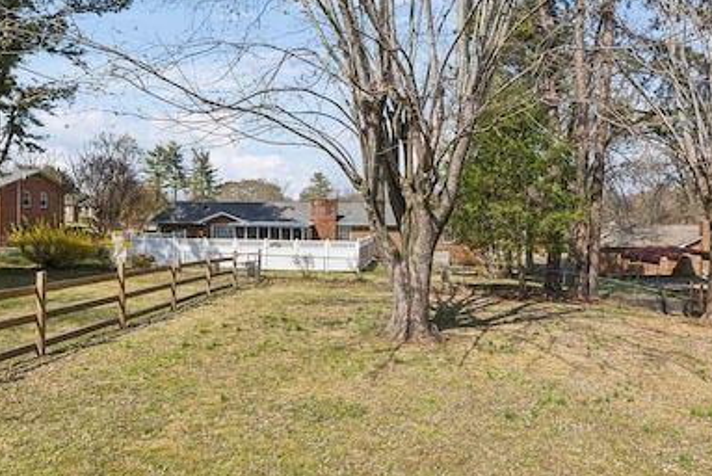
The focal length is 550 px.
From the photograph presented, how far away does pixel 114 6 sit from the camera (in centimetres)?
1999

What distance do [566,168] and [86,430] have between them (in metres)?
14.7

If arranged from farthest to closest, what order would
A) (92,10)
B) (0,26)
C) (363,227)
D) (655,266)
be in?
(363,227) > (655,266) > (92,10) > (0,26)

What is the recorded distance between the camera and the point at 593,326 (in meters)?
10.9

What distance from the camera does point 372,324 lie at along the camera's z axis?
10.3m

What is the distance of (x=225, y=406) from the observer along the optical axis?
228 inches

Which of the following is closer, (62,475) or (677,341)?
(62,475)

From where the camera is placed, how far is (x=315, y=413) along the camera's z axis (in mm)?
5534

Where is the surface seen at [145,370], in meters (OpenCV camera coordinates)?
(-2.46, 1.60, 7.12)

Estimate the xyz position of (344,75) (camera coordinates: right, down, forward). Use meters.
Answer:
(-0.11, -2.34, 8.06)

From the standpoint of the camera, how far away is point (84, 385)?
21.3 ft

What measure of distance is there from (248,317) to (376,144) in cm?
476

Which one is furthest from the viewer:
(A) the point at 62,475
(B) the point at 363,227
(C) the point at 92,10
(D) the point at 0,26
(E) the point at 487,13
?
(B) the point at 363,227

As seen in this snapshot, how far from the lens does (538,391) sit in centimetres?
626

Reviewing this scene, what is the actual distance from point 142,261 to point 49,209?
26.9 m

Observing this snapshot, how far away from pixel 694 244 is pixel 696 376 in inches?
1268

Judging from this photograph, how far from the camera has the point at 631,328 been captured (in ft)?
35.6

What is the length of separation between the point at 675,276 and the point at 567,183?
935 inches

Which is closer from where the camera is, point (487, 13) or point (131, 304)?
point (487, 13)

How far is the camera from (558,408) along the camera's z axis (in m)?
5.65

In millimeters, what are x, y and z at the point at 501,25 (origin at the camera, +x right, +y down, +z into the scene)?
(2312, -3357, 8466)

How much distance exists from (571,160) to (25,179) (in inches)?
1568
